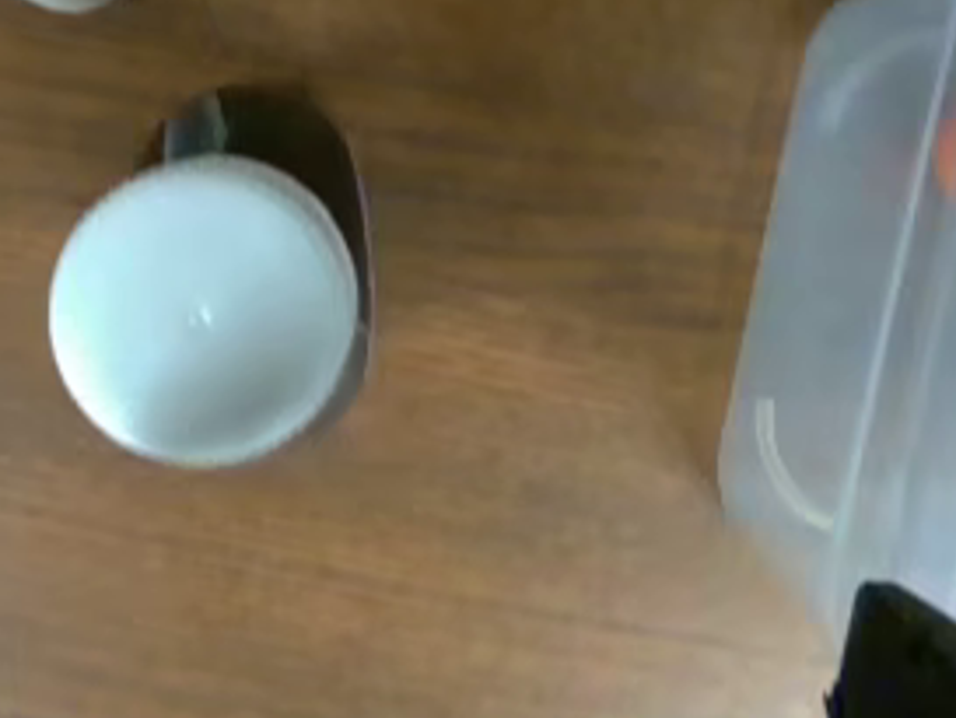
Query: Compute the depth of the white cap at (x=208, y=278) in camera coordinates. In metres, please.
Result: The white cap at (x=208, y=278) has a depth from the camera of 0.110 metres.
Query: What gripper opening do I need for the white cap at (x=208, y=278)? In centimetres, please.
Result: The real width of the white cap at (x=208, y=278) is roughly 3.0 centimetres.
